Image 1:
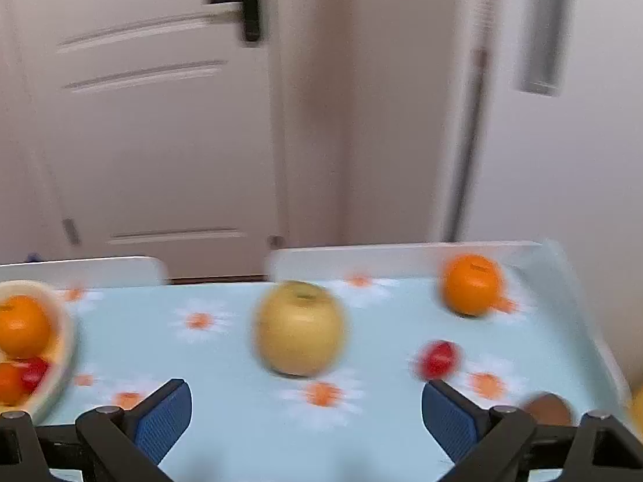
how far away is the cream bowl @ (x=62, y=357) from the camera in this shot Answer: 312mm.
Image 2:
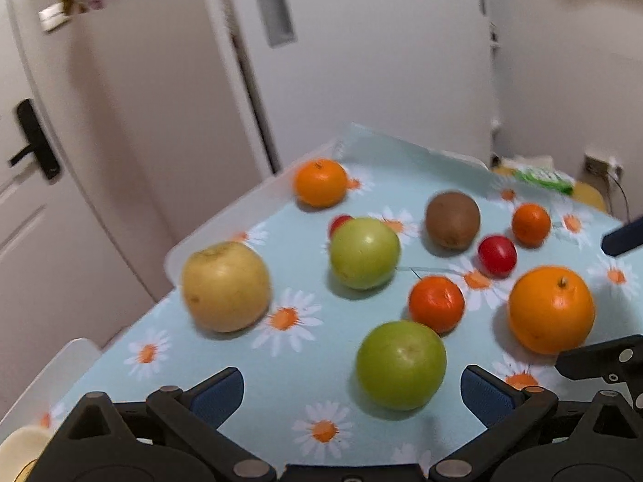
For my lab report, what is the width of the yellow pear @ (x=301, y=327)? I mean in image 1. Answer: 72mm.
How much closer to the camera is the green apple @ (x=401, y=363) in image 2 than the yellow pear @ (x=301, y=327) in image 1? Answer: 136mm.
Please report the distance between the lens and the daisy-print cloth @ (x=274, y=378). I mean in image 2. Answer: 233mm.
